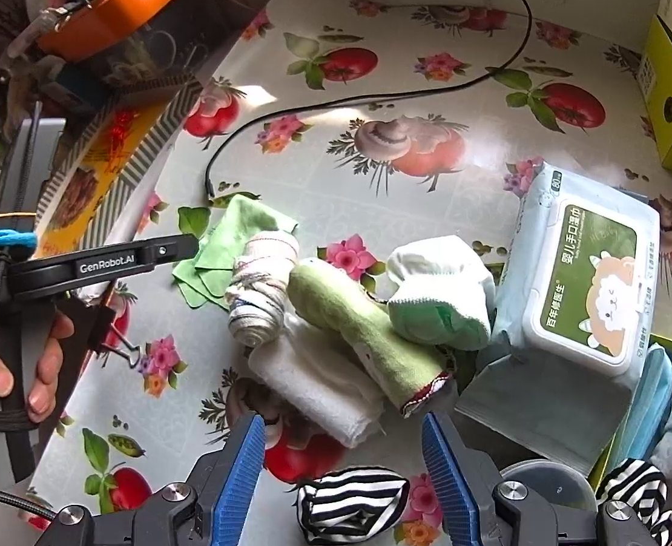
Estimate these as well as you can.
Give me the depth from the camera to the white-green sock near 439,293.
about 7.4 inches
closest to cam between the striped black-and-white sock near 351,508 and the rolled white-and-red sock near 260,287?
the striped black-and-white sock
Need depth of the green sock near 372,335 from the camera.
about 7.8 inches
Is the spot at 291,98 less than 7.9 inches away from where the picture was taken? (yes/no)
no
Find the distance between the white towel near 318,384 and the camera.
about 9.0 inches
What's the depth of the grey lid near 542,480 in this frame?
about 5.4 inches
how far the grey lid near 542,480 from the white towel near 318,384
about 5.7 inches
